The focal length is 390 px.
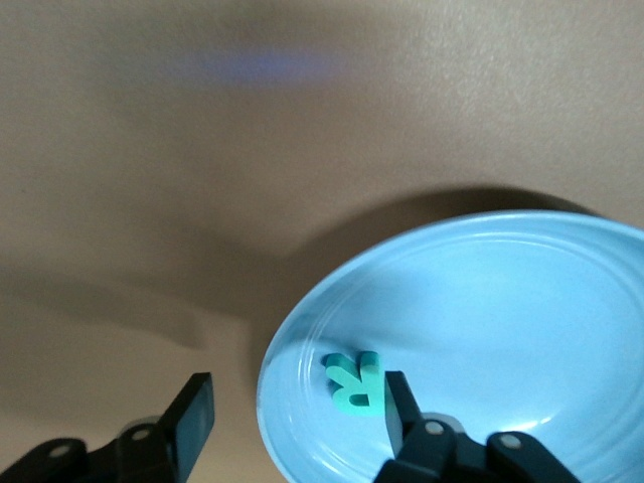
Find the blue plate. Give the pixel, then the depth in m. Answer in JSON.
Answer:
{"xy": [503, 332], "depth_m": 0.172}

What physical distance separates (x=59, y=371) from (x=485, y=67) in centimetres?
24.1

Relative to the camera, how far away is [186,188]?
0.15 metres

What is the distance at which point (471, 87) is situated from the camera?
0.13 meters

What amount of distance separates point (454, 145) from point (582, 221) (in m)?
0.05

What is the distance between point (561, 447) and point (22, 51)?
29.1cm

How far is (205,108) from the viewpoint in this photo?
0.14 metres

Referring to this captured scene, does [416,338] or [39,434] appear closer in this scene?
[416,338]

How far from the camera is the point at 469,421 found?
0.649 feet

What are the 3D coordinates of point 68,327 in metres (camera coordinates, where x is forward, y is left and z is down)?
(0.188, 0.124, 0.041)

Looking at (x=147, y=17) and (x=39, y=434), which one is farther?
(x=39, y=434)

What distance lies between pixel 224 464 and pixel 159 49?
221 mm

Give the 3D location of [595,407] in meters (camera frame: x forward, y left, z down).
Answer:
(0.187, -0.131, 0.079)

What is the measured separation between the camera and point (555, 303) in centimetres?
16.2

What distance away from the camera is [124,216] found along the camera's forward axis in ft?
0.52

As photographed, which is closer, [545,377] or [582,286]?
[582,286]

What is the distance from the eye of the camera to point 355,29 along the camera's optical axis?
0.407 ft

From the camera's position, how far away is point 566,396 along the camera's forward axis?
7.34 inches
